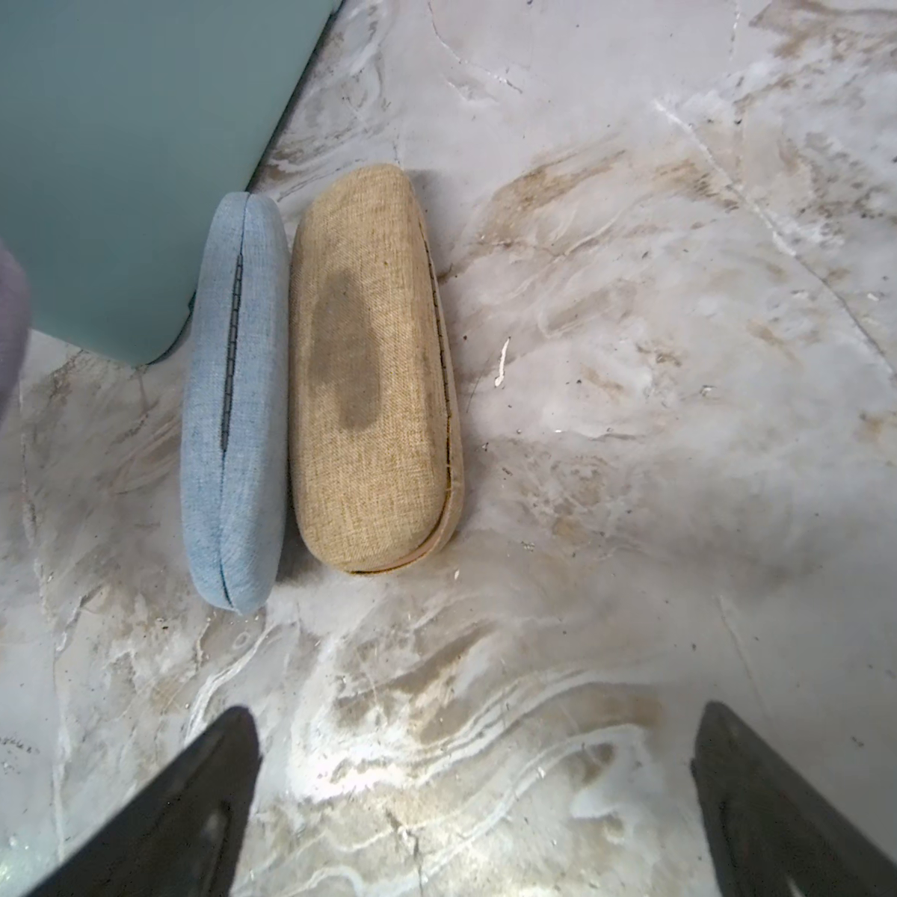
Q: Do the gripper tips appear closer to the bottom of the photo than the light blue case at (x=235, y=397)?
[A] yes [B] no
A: A
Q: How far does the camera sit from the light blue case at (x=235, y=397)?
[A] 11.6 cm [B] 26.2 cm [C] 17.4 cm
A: C
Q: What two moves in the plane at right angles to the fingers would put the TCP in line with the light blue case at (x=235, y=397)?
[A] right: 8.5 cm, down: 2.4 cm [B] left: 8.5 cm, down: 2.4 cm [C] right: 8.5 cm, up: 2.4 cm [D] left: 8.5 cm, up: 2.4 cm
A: D
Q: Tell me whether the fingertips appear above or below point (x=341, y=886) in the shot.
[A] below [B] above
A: B
